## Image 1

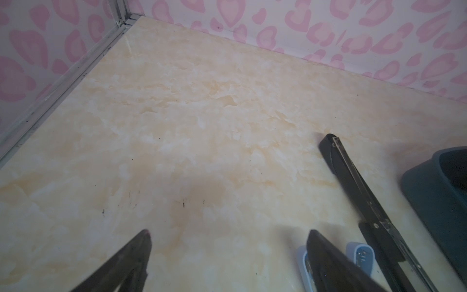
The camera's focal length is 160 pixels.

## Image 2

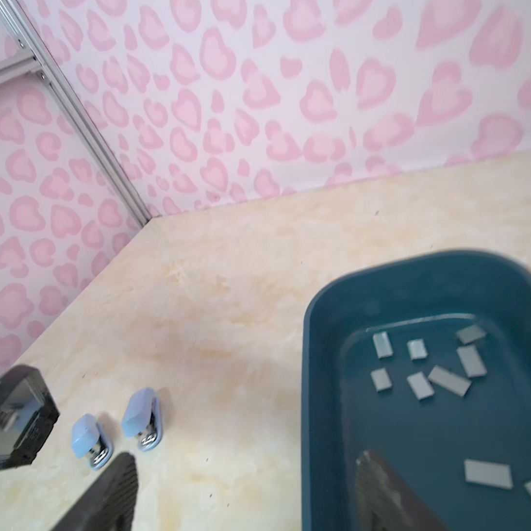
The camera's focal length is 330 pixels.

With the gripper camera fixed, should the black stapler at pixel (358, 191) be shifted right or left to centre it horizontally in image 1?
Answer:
Left.
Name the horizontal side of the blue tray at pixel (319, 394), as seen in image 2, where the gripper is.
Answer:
Left.
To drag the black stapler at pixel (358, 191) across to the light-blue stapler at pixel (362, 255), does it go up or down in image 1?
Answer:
Down.
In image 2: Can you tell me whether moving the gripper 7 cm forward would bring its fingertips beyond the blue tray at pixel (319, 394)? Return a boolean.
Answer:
False
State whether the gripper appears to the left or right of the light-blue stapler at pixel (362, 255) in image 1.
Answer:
Left.
